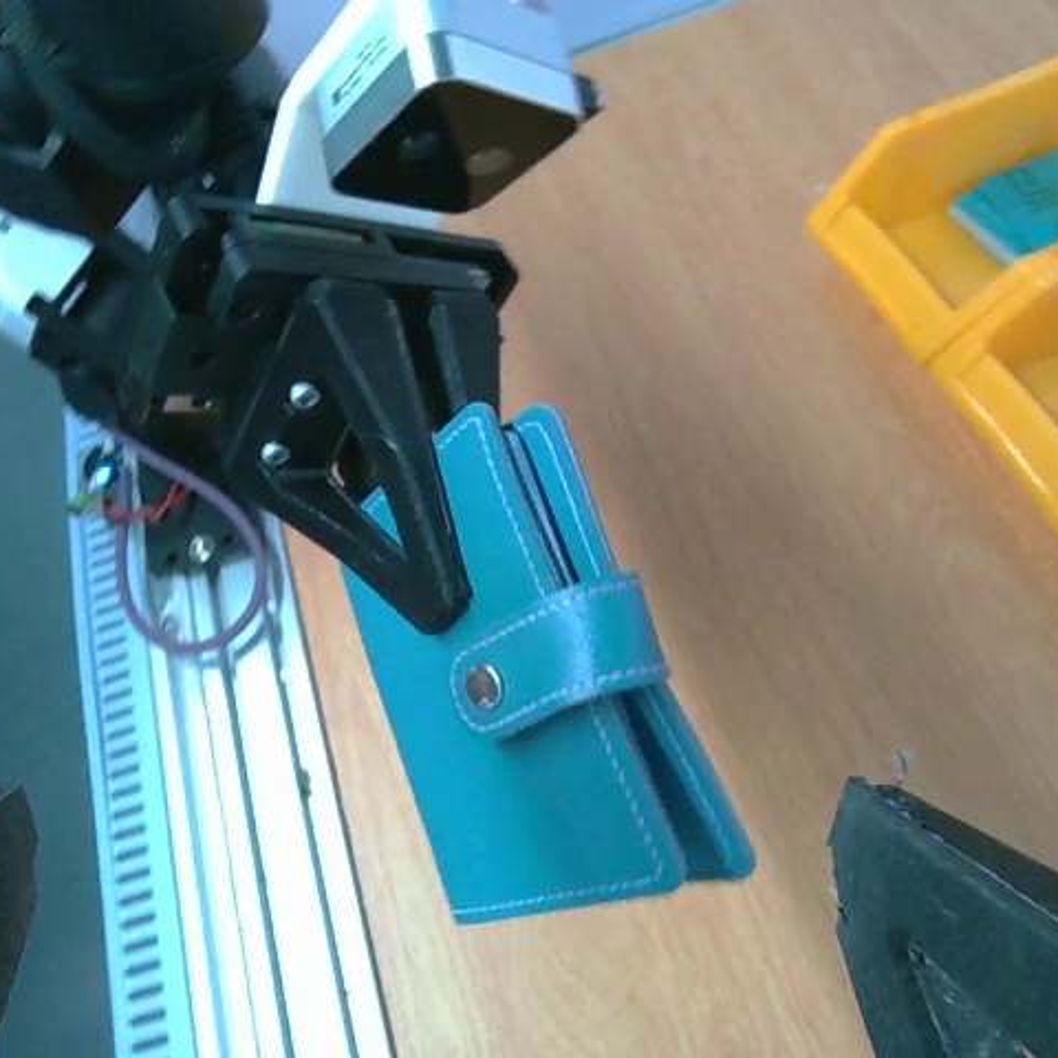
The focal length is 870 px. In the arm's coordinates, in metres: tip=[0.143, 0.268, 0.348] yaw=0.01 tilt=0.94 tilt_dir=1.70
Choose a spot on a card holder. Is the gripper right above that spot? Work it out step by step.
Card holder: pixel (567, 787)
Going straight down, the gripper lands at: (511, 895)
Offset right in the image ≈ 0.014 m
Offset up in the image ≈ 0.018 m
Image right, in the arm's axes = (cos(yaw), sin(yaw)) = (cos(0.01), sin(0.01)) = (1.000, 0.010)
Image up, in the arm's axes = (-sin(yaw), cos(yaw)) = (-0.010, 1.000)
Move = offset right × image right + offset up × image up = 0.014 × (1.000, 0.010) + 0.018 × (-0.010, 1.000) = (0.014, 0.018) m
Goal = tip + move = (0.143, 0.268) + (0.014, 0.018) = (0.157, 0.286) m
Length of the move = √(0.014² + 0.018²) = 0.023 m
Lined up (within 0.02 m)? 0.023 ≥ 0.02, so no
